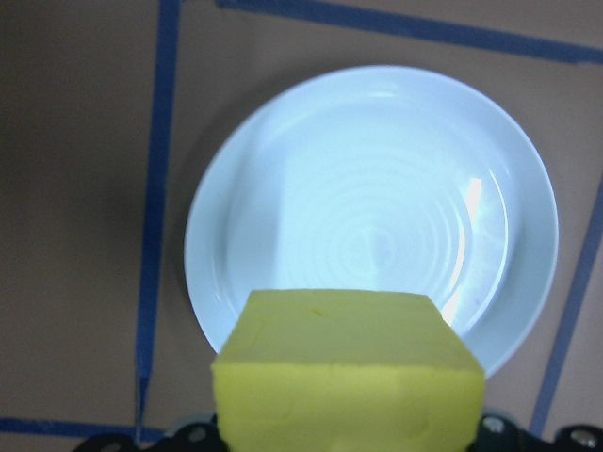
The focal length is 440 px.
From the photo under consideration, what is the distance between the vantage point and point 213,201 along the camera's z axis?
217 mm

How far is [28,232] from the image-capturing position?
0.222 meters

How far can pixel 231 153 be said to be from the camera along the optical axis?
0.697ft

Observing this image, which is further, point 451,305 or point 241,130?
point 451,305

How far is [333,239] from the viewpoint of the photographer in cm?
23.3

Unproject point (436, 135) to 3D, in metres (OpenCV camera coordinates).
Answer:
(0.067, -0.046, 0.223)

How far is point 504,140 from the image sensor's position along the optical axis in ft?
0.726

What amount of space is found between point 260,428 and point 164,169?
0.501 ft

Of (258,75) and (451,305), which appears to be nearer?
(258,75)

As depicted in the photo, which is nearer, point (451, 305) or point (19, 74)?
point (19, 74)

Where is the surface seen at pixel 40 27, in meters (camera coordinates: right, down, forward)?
(-0.123, -0.092, 0.202)

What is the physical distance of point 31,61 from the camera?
20.5 centimetres

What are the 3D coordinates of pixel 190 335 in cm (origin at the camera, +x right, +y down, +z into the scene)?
(-6.4, 6.1, 24.2)

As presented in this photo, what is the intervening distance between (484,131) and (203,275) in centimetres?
16.1

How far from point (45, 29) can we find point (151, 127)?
6.4 cm

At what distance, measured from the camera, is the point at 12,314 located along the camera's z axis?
0.760 ft

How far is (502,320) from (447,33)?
0.158 meters

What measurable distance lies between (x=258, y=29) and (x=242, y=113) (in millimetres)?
40

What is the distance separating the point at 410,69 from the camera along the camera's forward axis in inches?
8.18

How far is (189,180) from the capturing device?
22.3cm

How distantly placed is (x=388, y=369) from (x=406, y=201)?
0.141 meters
